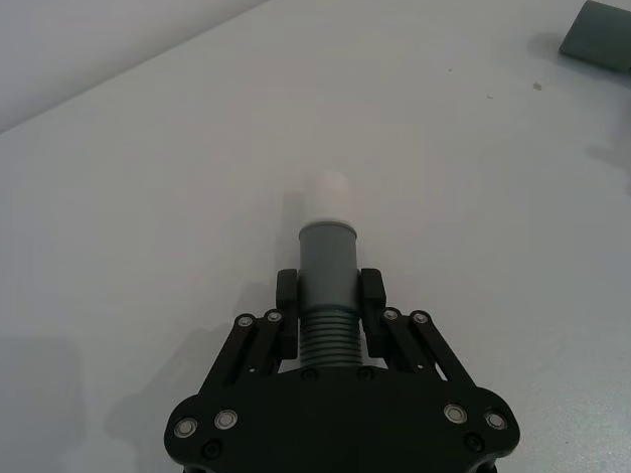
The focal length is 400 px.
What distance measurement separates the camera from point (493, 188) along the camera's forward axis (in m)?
0.20

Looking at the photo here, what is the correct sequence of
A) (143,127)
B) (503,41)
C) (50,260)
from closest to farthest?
(50,260) < (143,127) < (503,41)

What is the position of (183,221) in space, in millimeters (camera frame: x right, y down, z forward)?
(-61, -7, 183)

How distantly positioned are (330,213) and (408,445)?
0.10m

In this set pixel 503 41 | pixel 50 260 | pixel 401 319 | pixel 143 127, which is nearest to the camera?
pixel 401 319

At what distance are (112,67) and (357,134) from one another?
0.17 metres

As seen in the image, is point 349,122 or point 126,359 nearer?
point 126,359

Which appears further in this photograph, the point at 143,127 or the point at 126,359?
the point at 143,127

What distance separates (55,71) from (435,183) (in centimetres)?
22.9

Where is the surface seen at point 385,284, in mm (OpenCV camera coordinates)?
(30, 20, 170)

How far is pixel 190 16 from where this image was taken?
276mm

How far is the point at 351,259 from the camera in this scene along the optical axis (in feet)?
0.53

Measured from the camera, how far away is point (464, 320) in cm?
16.4

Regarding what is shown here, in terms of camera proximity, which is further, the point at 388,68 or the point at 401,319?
the point at 388,68

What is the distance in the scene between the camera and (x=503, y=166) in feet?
0.68

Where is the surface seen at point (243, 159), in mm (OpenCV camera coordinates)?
(-37, -39, 202)

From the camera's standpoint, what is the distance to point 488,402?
0.10 metres

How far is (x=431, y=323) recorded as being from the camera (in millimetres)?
139

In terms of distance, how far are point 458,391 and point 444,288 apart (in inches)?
2.91

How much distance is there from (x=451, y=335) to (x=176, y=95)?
7.47 inches

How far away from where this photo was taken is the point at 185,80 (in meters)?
0.23

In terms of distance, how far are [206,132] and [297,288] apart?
0.350ft

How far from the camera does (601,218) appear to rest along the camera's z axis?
198 mm
